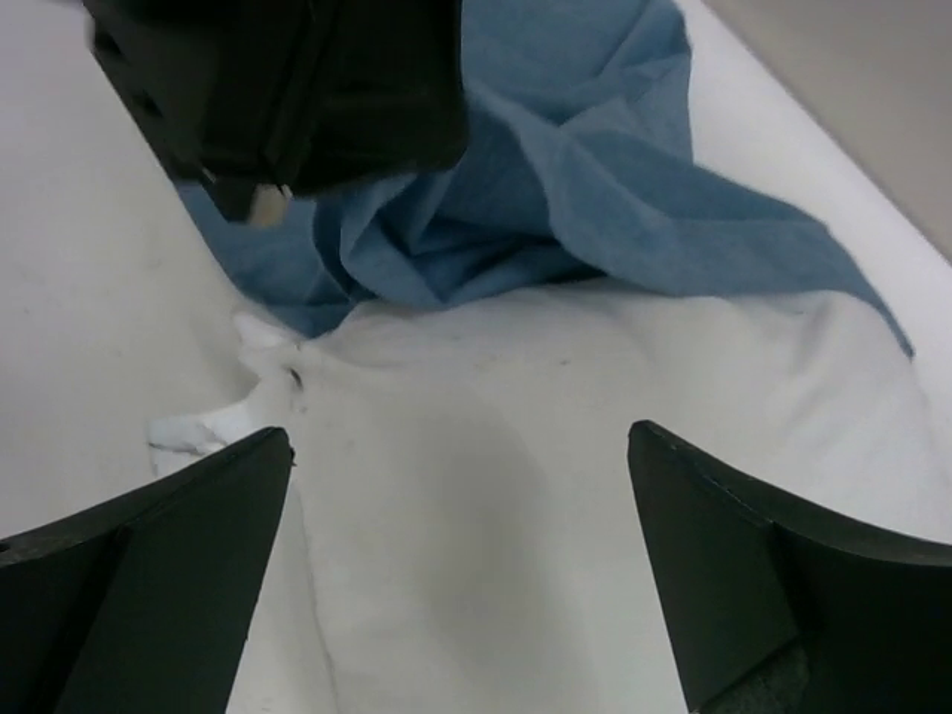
Q1. The blue cloth at (x=551, y=100) doesn't move. Which way, right or left, does the white pillow at (x=402, y=469) need to travel in the image to reach it?
A1. right

Q2. With the camera as the reference point, is the blue cloth at (x=551, y=100) farther or closer than the white pillow at (x=402, y=469)?
A2. farther

Q3. On screen, must the white pillow at (x=402, y=469) move down or up to reach the blue cloth at (x=551, y=100)?
A3. up

